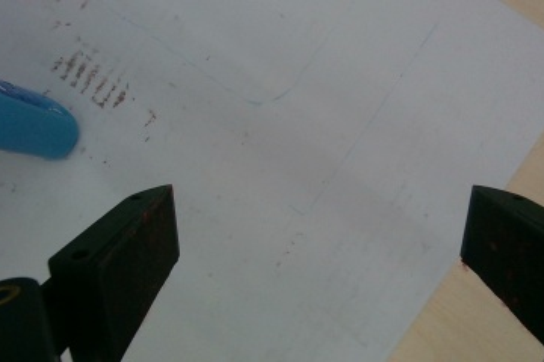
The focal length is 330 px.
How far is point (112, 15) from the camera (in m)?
0.279
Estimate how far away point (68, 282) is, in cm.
6.0
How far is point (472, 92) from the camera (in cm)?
26.6
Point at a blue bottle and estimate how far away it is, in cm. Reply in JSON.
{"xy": [20, 122], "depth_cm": 21.1}
